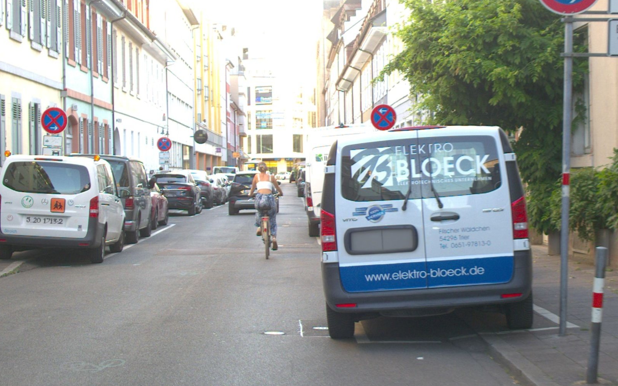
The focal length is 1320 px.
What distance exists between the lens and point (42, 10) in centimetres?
3610

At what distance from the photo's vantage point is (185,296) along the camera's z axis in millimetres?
16361

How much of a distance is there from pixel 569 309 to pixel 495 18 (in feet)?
24.4

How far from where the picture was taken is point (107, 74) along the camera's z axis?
48.3m

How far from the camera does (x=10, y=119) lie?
106 ft

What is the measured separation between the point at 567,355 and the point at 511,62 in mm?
9725

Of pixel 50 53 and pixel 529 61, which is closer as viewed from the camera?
pixel 529 61

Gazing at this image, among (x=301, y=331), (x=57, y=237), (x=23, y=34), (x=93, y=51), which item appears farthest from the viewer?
(x=93, y=51)

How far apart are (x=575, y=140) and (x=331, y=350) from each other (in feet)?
34.9

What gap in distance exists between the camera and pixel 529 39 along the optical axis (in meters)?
19.5

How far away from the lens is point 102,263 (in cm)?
2311

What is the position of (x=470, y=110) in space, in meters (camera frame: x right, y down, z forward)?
(2.60, -1.31, 21.14)

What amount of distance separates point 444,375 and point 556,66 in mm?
10239

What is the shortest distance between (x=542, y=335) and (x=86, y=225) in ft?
41.1

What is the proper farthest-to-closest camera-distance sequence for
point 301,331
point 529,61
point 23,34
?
point 23,34, point 529,61, point 301,331

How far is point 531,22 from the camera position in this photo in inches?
791

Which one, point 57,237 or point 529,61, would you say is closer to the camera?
point 529,61

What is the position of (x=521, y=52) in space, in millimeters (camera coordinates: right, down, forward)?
(3151, -2072, 19511)

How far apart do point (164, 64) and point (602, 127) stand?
5043 cm

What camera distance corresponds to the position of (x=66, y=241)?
22565 millimetres

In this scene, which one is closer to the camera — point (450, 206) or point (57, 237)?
point (450, 206)

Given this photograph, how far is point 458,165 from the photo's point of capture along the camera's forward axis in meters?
11.2

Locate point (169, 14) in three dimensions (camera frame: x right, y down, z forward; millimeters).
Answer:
(-7976, -10131, 75023)
